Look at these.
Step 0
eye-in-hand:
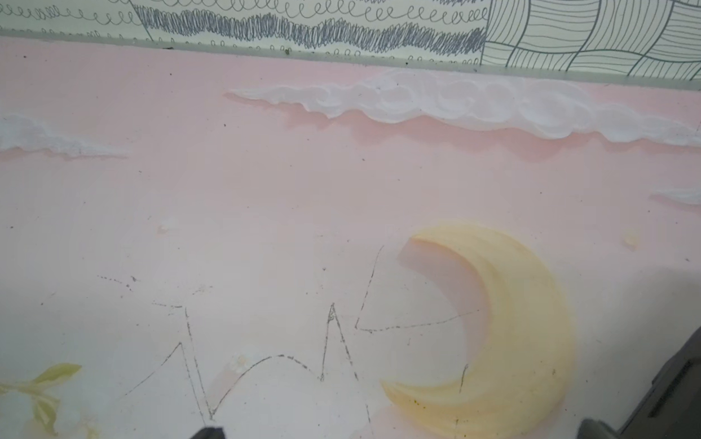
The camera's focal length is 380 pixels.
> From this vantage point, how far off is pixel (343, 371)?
10.1 in
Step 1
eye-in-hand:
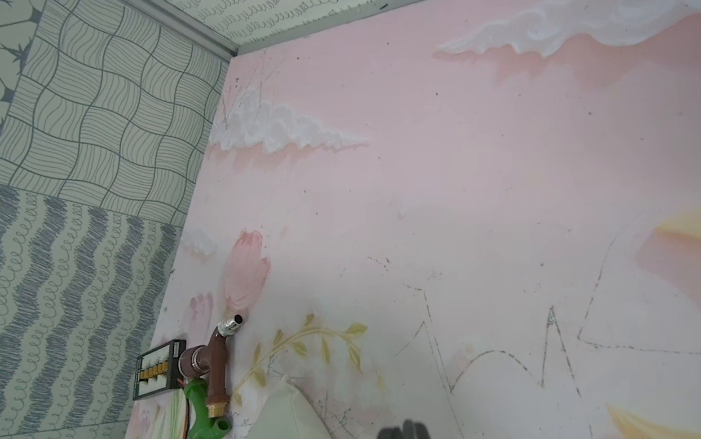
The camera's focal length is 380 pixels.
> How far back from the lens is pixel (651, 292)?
8.2 in
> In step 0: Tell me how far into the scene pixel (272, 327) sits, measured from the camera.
11.1 in
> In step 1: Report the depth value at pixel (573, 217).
9.9 in
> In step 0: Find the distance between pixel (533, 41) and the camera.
15.7 in
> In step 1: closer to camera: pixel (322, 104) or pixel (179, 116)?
Pixel (322, 104)
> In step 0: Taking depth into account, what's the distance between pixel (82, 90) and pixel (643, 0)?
23.1 in
